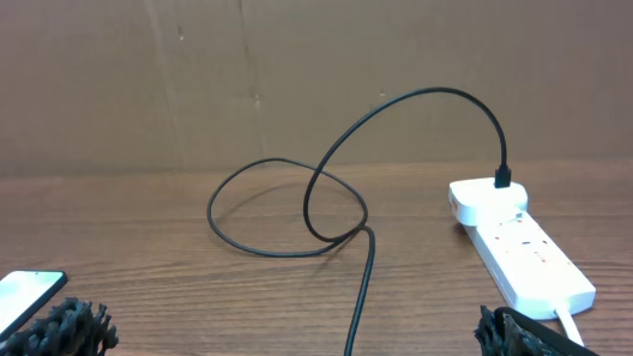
> What's the range from the camera to pixel (151, 56)? Use centimetres.
Approx. 59.2 cm.
> Could you estimate how far pixel (176, 68) is from the camera? Use centimetres.
Approx. 59.6 cm.
> Which sits closer to the camera, pixel (419, 299) or pixel (345, 95), in this frame?
Pixel (419, 299).
> Need depth of pixel (615, 89) from the camera. Use centimetres.
Approx. 54.6 cm.
> depth from camera for pixel (38, 44)
Use centimetres.
Approx. 60.9 cm.
> Is pixel (547, 182) out past 80 cm from the camera?
No.
